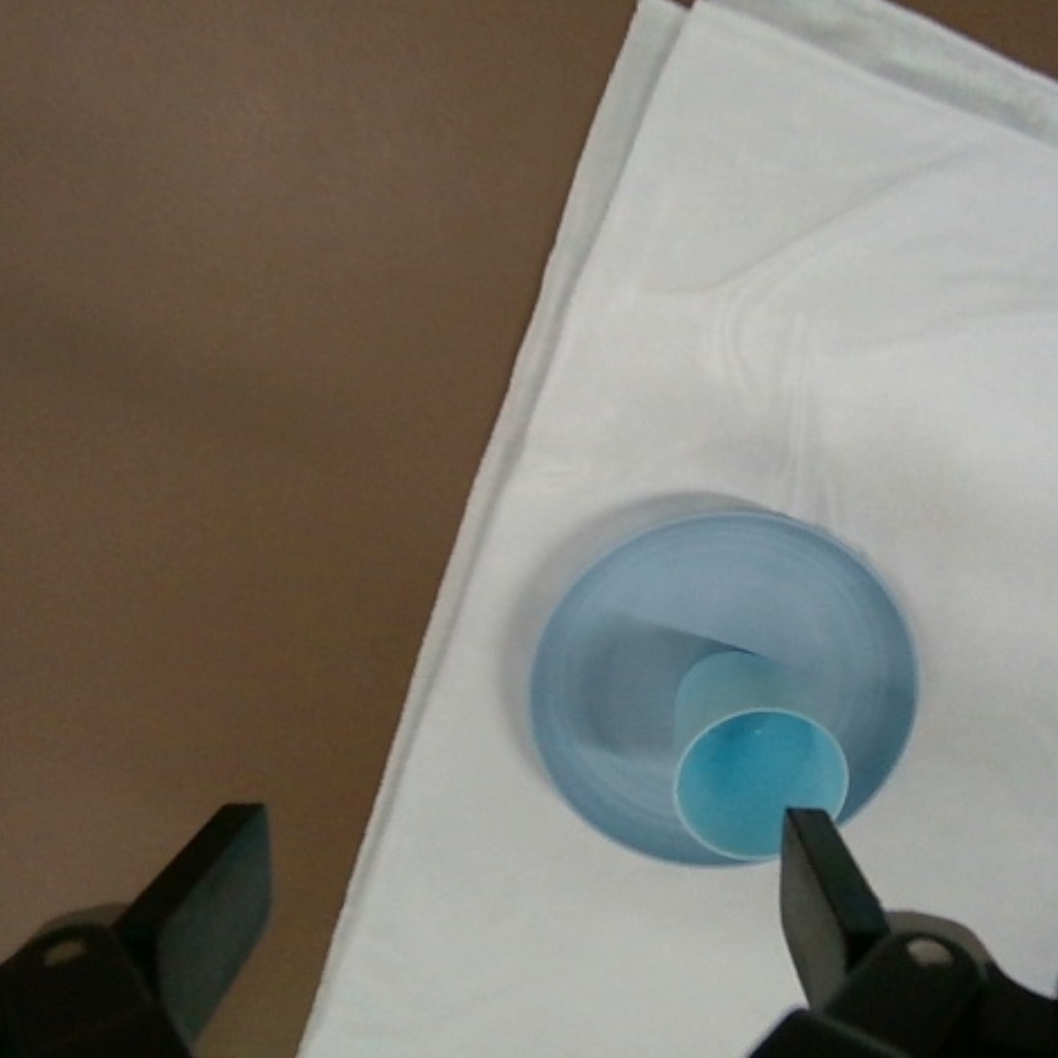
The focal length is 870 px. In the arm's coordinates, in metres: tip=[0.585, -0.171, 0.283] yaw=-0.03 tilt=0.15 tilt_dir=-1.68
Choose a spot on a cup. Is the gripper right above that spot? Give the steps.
Cup: pixel (760, 785)
Where the gripper would land: (565, 520)
Gap right in the image ≈ 0.096 m
Gap up in the image ≈ -0.129 m
Image right, in the arm's axes = (cos(yaw), sin(yaw)) = (cos(-0.03), sin(-0.03)) = (1.000, -0.030)
Image up, in the arm's axes = (-sin(yaw), cos(yaw)) = (0.030, 1.000)
Move = gap right × image right + gap up × image up = 0.096 × (1.000, -0.030) + (-0.129) × (0.030, 1.000) = (0.092, -0.132) m
New position = tip + move = (0.585, -0.171) + (0.092, -0.132) = (0.677, -0.303) m
Distance to move = √(0.092² + (-0.132)²) = 0.161 m
Lined up (within 0.02 m)? 0.161 ≥ 0.02, so no
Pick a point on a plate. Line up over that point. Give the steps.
Plate: pixel (616, 679)
Where the gripper would land: (565, 520)
Gap right in the image ≈ 0.026 m
Gap up in the image ≈ -0.086 m
Image right, in the arm's axes = (cos(yaw), sin(yaw)) = (cos(-0.03), sin(-0.03)) = (1.000, -0.030)
Image up, in the arm's axes = (-sin(yaw), cos(yaw)) = (0.030, 1.000)
Move = gap right × image right + gap up × image up = 0.026 × (1.000, -0.030) + (-0.086) × (0.030, 1.000) = (0.023, -0.087) m
New position = tip + move = (0.585, -0.171) + (0.023, -0.087) = (0.608, -0.258) m
Distance to move = √(0.023² + (-0.087)²) = 0.090 m
Lined up before moving (within 0.02 m)? 0.090 ≥ 0.02, so no
